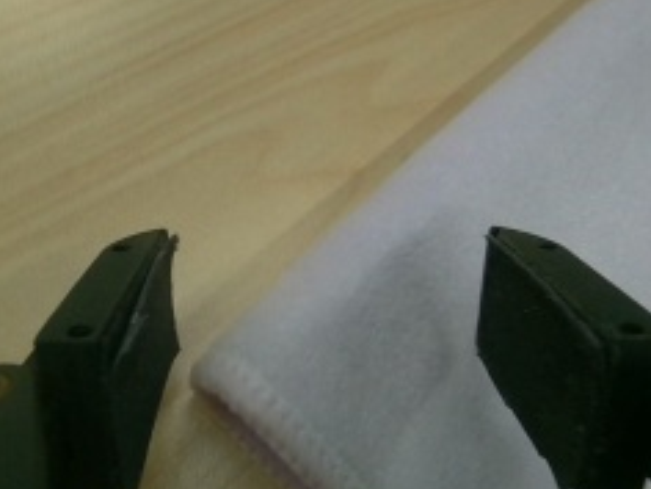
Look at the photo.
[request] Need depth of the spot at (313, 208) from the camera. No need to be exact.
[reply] I'd say 6in.
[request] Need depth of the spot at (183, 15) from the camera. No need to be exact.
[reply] I'd say 6in.
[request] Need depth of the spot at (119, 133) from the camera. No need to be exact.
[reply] I'd say 5in.
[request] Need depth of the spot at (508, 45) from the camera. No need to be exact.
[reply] I'd say 7in.
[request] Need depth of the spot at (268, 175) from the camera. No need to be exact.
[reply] I'd say 6in.
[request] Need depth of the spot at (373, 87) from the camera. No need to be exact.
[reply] I'd say 6in.
